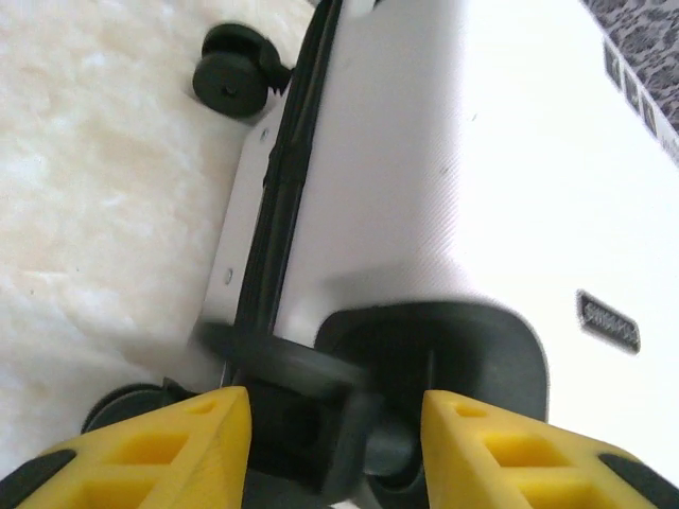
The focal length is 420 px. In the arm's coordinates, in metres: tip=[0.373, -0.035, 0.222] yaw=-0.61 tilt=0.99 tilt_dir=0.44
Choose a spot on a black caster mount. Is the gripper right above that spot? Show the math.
Black caster mount: pixel (318, 392)
Going straight down, the gripper lands at: (335, 410)
Gap right in the image ≈ -0.003 m
Gap up in the image ≈ 0.004 m
Image right, in the arm's axes = (cos(yaw), sin(yaw)) = (cos(-0.61), sin(-0.61)) = (0.820, -0.573)
Image up, in the arm's axes = (-sin(yaw), cos(yaw)) = (0.573, 0.820)
Move = gap right · image right + gap up · image up = -0.003 · (0.820, -0.573) + 0.004 · (0.573, 0.820) = (0.000, 0.005) m
Target = tip + move = (0.373, -0.035) + (0.000, 0.005) = (0.373, -0.030) m
Length of the move = √(0.000² + 0.005²) = 0.005 m
Lined up (within 0.02 m)? 0.005 < 0.02, so yes
